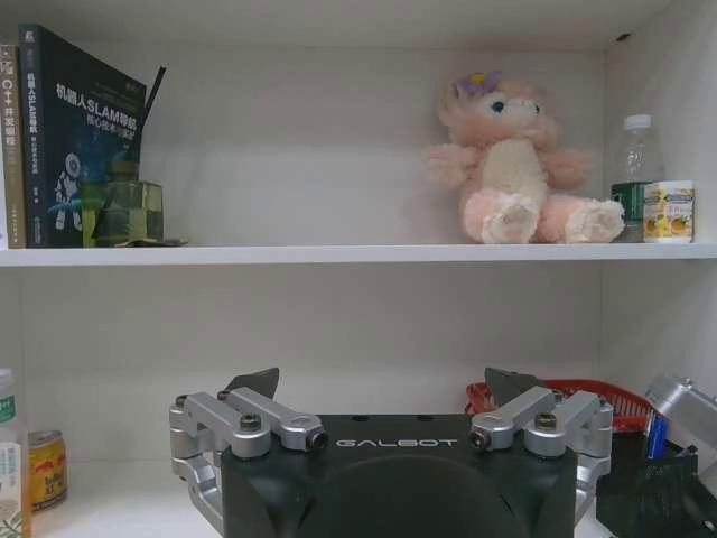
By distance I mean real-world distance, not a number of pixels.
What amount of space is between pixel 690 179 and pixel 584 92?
0.255 metres

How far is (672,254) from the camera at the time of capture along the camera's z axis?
1.672ft

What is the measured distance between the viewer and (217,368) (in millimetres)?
722

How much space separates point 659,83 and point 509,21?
228mm

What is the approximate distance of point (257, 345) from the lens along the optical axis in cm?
72.3

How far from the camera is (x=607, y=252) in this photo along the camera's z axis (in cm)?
50.4

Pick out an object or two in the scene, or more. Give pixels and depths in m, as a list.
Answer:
- pink plush bear (510, 168): 0.610 m

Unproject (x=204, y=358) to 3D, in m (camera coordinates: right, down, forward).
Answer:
(-0.255, 0.135, 0.719)

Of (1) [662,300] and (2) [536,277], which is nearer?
(1) [662,300]

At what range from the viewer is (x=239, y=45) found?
68.9cm

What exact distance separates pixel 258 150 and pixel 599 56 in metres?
0.588

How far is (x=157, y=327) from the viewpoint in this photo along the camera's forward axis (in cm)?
71.2

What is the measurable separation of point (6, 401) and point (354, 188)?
0.537 metres

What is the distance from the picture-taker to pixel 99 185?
578 millimetres

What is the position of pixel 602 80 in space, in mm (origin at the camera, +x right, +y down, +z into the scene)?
(405, -328, 733)

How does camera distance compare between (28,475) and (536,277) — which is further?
(536,277)

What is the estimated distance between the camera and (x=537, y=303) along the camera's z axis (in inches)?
29.56

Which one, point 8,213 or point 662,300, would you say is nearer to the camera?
point 8,213
